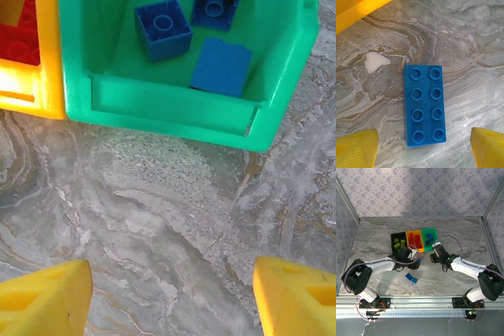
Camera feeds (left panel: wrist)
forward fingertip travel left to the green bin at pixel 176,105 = 0.082 m
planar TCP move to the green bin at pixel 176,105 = right by 0.002 m, up by 0.039 m
